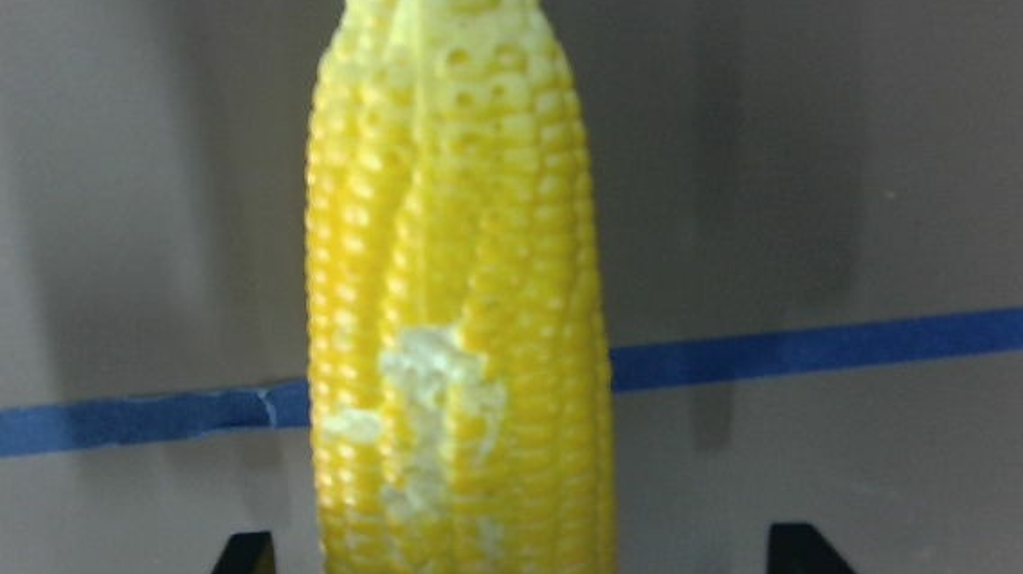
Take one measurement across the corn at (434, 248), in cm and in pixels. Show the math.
Actual size ≈ 4.2 cm
Edges: (308, 253), (595, 242)
Size in the image = √((595 - 308)² + (253 - 242)²) = 287 px
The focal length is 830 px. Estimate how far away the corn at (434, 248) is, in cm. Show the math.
Distance = focal length · actual size / size in the image = 830 · 4.2 / 287 = 12.1 cm
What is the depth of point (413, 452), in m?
0.12
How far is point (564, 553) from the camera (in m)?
0.13
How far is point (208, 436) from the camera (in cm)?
16.8
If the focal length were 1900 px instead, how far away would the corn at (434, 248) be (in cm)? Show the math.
Distance = focal length · actual size / size in the image = 1900 · 4.2 / 287 = 27.8 cm
